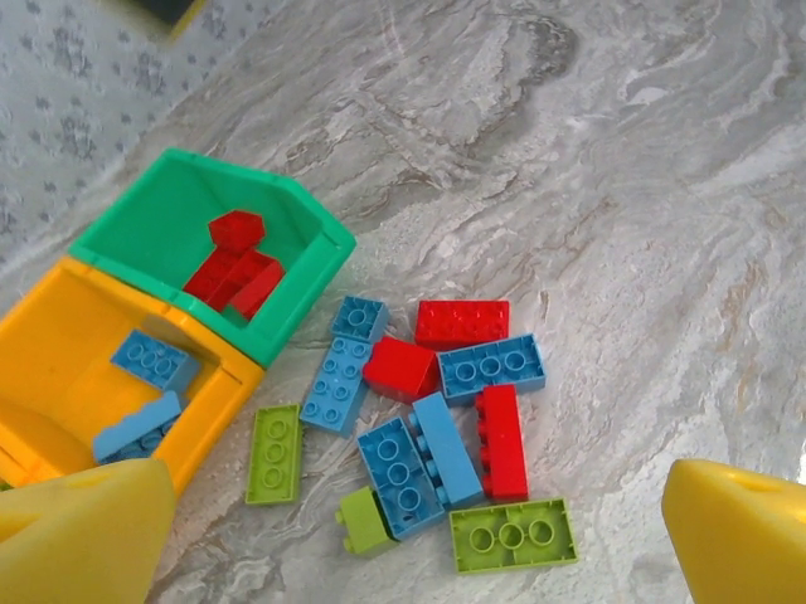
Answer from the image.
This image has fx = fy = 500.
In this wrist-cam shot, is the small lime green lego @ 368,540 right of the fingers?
no
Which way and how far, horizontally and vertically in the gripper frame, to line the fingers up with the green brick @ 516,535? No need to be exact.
right by 2 inches, then down by 6 inches
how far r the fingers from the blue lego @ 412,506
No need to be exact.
roughly 8 inches
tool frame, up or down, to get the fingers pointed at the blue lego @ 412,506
down
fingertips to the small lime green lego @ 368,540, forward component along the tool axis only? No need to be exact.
roughly 5 inches
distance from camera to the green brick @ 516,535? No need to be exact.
roughly 10 inches
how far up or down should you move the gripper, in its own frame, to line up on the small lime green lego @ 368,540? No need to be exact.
down by 6 inches
